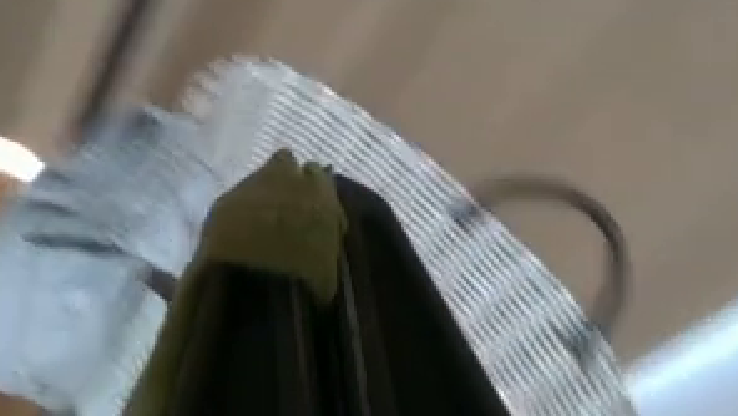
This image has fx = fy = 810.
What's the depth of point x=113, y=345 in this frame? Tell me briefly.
Point x=113, y=345 has a depth from the camera of 43.9 centimetres.
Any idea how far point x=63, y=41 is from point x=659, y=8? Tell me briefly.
Measured in 3D, the distance from point x=63, y=41 to point x=659, y=8 is 61.2 centimetres.
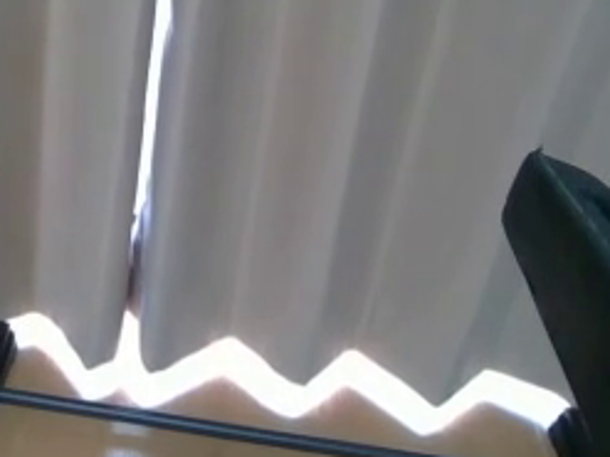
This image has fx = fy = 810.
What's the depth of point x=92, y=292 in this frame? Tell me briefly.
Point x=92, y=292 has a depth from the camera of 98.8 centimetres.
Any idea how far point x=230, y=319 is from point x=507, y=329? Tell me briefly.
Measured in 3D, the distance from point x=230, y=319 to point x=507, y=329 is 35.0 centimetres.
